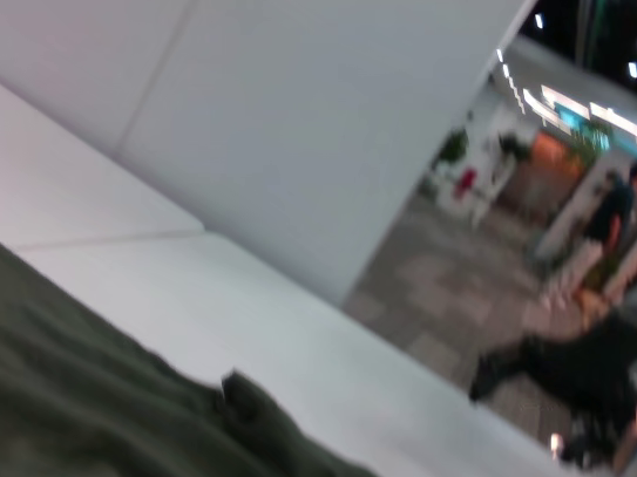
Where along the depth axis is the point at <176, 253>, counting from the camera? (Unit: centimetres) 79.5
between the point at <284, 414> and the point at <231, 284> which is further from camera point at <231, 284>
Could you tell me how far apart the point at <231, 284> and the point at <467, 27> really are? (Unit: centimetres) 41.2
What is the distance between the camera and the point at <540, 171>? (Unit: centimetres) 630.3
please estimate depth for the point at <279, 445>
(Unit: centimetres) 46.7
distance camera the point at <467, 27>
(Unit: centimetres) 85.4
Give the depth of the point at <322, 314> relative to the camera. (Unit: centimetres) 85.8
